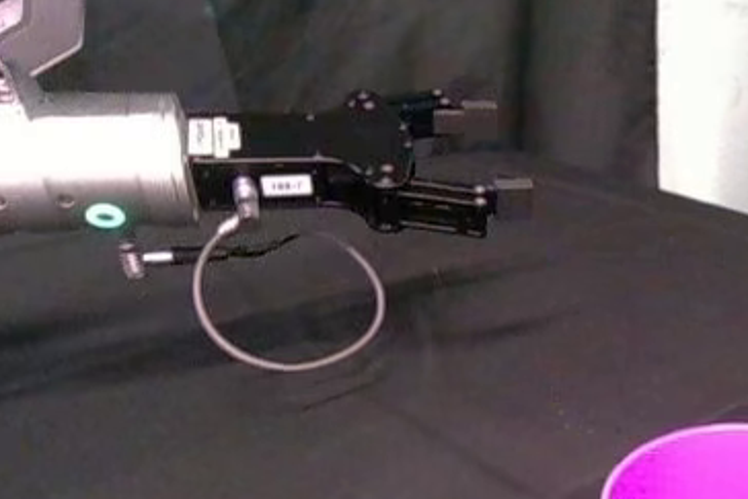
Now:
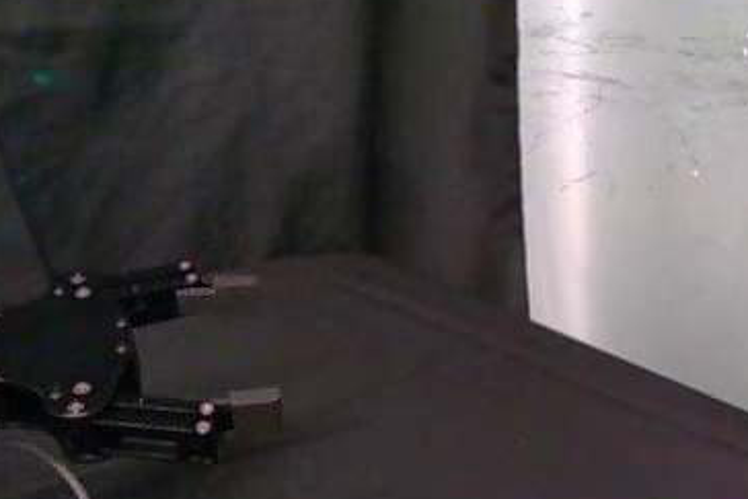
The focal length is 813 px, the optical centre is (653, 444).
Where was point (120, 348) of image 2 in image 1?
[406, 144]
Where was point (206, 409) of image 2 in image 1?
[479, 190]
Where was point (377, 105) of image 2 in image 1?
[529, 11]
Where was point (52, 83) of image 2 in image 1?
out of view
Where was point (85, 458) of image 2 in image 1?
[384, 229]
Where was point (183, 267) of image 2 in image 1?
[437, 93]
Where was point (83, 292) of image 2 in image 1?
[369, 105]
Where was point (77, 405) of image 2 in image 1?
[386, 179]
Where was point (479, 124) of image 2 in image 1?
[620, 29]
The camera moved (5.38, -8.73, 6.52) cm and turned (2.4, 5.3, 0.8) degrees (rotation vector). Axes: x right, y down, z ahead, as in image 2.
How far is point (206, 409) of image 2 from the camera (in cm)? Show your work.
Match in image 1: (479, 190)
Lens distortion: small
With the camera's turn undone = (479, 190) rotated by (-2.4, -5.3, -0.8) degrees = (398, 224)
Shift in x = 398 - 206 = 192 px
Pixels from centre = 398 - 653 = -255 px
Depth = (focal length * move right - pixels from centre * move ahead) / shift = (813 * 5.38 - (-255) * 6.52) / 192 = (4373.94 - (-1662.6)) / 192 = 6036.54 / 192 = 31.4 cm
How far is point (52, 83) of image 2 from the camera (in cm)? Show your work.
Match in image 1: out of view, so can't triangulate
Estimated depth ~ 61.0 cm
